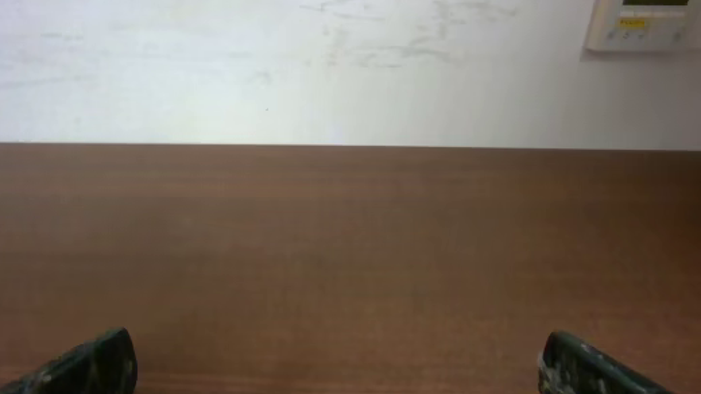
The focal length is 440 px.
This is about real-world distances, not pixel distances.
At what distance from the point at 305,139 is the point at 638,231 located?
1.356ft

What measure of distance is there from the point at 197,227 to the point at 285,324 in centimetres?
16.4

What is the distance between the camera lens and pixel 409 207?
1.588ft

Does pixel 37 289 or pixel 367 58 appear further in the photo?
pixel 367 58

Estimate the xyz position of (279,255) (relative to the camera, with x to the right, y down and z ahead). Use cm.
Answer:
(-6.5, 5.4, 40.0)

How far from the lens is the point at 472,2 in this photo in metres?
0.539

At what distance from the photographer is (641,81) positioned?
595 mm

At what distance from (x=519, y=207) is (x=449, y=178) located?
0.092m

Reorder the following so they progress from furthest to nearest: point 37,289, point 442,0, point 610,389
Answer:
point 442,0, point 37,289, point 610,389

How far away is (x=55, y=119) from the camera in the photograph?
1.938ft

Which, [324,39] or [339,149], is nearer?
[324,39]

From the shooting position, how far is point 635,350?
1.044ft

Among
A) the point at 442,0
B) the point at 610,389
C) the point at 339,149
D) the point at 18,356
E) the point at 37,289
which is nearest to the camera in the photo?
the point at 610,389

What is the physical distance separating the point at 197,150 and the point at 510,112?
0.434 m

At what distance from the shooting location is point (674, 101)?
61.1cm

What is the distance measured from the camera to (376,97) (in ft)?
1.948

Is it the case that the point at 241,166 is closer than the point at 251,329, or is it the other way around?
the point at 251,329

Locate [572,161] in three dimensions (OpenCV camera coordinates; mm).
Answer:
(304, -49, 607)

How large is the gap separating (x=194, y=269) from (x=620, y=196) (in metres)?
0.482

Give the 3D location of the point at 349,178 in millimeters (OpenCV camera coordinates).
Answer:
(-1, -22, 538)

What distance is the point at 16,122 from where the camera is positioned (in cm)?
59.1

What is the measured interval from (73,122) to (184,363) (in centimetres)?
45.9

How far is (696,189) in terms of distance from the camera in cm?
54.2
